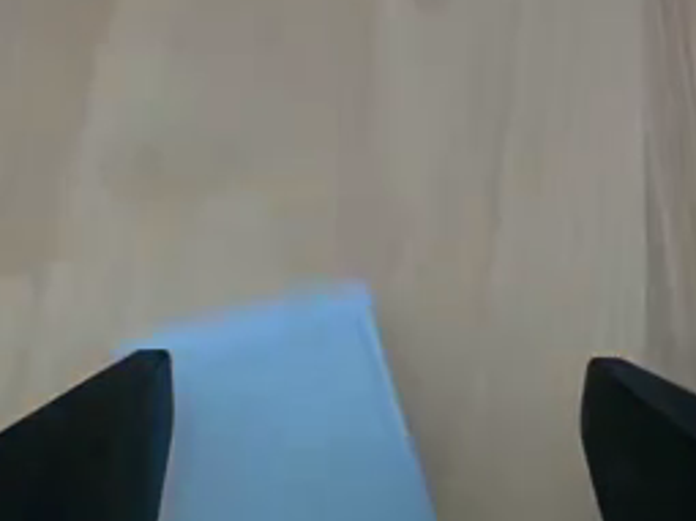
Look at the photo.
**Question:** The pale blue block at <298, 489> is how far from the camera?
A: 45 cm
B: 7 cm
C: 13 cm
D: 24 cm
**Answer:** C

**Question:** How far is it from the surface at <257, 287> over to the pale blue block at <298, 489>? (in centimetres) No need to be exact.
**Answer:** 3 cm.

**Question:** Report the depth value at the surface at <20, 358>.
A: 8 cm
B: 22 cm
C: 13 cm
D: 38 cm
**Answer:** C

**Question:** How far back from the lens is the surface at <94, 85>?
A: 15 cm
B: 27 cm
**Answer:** A

